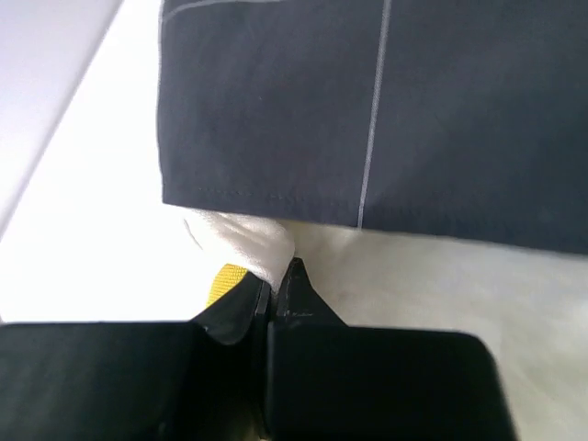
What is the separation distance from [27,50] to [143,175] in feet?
0.503

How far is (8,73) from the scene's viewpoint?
1.064 ft

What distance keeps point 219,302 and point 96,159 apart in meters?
0.332

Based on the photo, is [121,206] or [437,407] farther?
[121,206]

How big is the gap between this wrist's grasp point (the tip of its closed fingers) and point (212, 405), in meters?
0.101

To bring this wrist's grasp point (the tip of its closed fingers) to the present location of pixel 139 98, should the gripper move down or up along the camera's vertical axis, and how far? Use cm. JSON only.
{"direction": "up", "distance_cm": 12.8}

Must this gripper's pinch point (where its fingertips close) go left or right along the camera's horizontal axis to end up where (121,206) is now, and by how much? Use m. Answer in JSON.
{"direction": "left", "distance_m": 0.161}

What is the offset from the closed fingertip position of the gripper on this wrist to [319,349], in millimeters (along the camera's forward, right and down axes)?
(-119, 8, -5)

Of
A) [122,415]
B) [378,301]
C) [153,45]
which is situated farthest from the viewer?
[153,45]

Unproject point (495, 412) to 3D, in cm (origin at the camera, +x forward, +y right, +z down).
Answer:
(2.8, 1.6, 1.5)

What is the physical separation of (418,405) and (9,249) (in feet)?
1.843

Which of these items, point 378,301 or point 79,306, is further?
point 79,306

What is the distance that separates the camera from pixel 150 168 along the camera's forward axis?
32.3 centimetres

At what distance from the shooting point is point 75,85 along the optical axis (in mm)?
369

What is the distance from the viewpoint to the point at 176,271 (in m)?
0.316

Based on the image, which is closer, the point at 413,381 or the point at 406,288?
the point at 413,381

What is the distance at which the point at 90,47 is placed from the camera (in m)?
0.350

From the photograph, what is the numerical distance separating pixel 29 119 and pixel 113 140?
107 mm

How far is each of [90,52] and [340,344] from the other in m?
0.423

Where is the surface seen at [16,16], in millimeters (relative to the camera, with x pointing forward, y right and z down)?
(297, -232, -171)

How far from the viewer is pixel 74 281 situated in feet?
1.269

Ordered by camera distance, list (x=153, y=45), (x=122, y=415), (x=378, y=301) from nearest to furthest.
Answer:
(x=122, y=415), (x=378, y=301), (x=153, y=45)

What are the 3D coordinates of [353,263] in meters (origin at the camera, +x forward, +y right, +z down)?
(0.178, 0.030, 0.021)

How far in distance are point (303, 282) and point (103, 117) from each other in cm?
33.2

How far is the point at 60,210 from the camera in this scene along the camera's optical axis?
39.2cm

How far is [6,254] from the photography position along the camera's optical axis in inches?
17.79

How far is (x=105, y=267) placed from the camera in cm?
36.1
